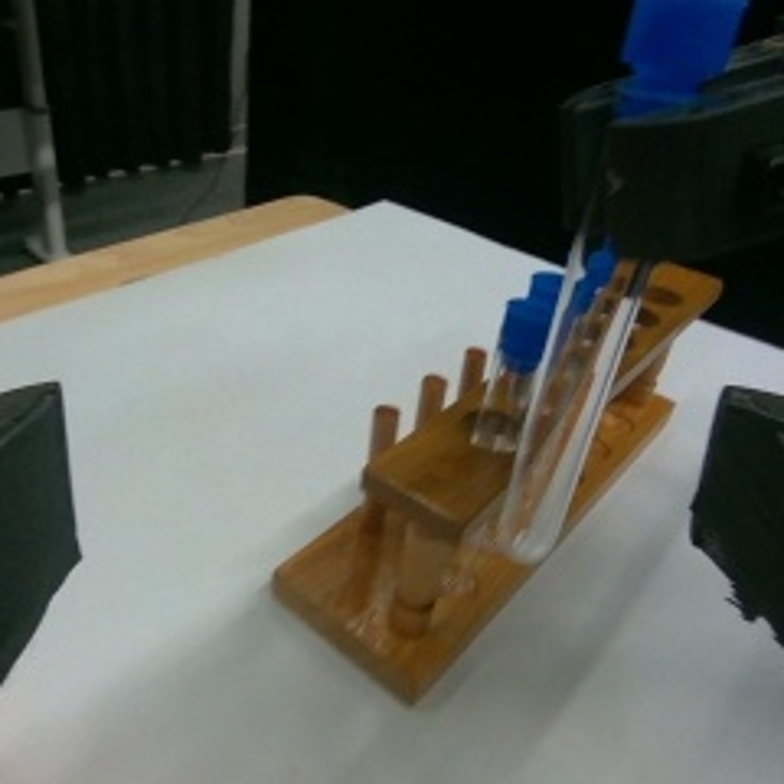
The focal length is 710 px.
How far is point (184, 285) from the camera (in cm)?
48.2
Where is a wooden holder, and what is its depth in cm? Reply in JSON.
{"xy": [387, 599], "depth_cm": 25.7}
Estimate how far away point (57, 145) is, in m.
2.194
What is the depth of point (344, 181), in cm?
134.5
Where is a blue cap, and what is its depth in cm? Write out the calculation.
Position in the image: (681, 40)
Edge pixels: (625, 58), (726, 58)
Apparent size = 726 - 625 = 101 px
Physical size ~ 1.5 cm
Depth = focal length * physical size / apparent size = 710 * 1.5 / 101 = 10.5 cm
